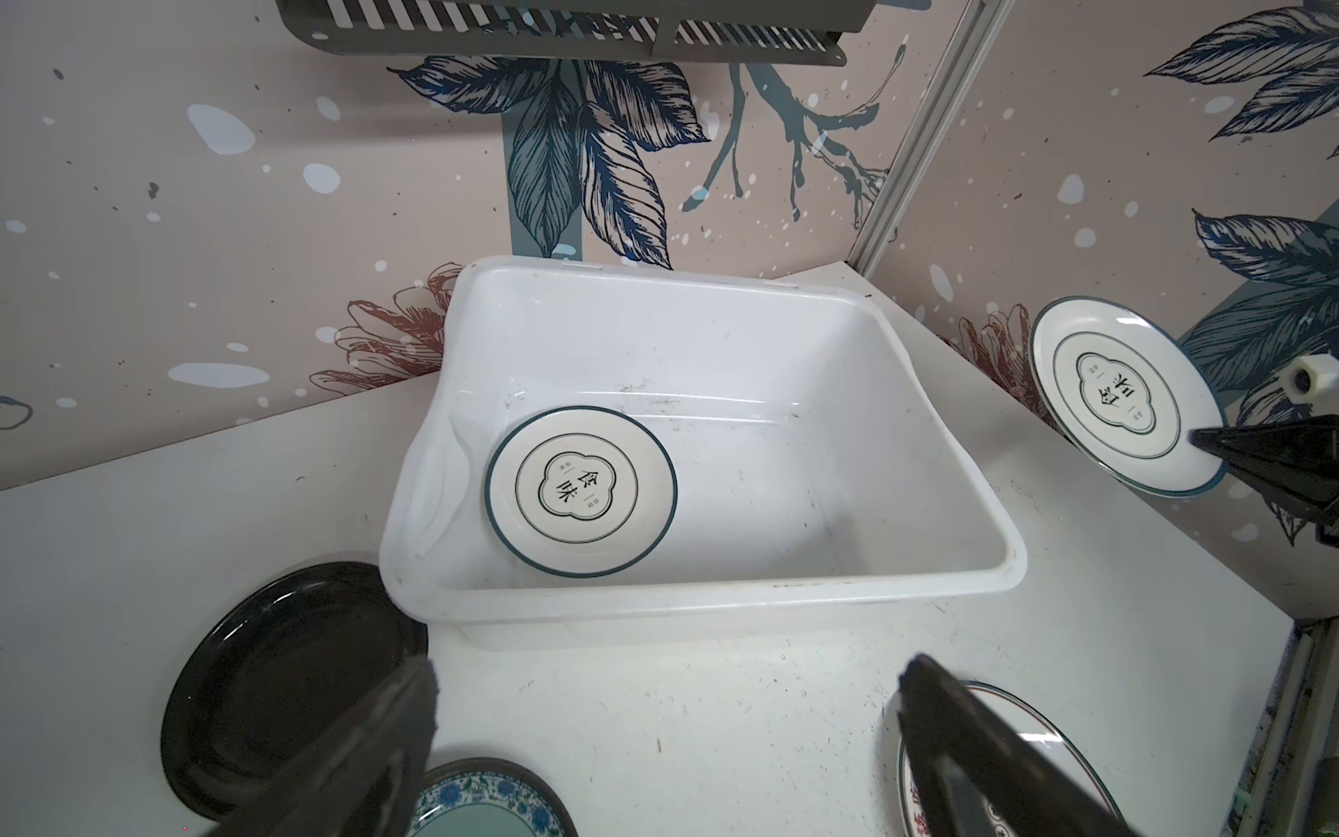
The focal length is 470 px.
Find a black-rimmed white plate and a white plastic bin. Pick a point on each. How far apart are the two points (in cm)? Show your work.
Black-rimmed white plate: at (1127, 393), depth ~ 42.4 cm
White plastic bin: at (839, 503), depth ~ 50.6 cm
Gap in the image plane ~ 25.4 cm
Depth gap = 50.6 - 42.4 = 8.2 cm
Straight-line distance = sqrt(gap in the image plane**2 + depth gap**2) = sqrt(25.4**2 + 8.2**2) = 26.7 cm
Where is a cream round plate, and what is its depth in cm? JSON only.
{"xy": [579, 483], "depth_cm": 46.2}
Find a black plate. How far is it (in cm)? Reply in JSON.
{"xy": [318, 635], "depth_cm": 34.6}
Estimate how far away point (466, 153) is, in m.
0.431
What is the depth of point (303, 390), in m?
0.477
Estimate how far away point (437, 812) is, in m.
0.297
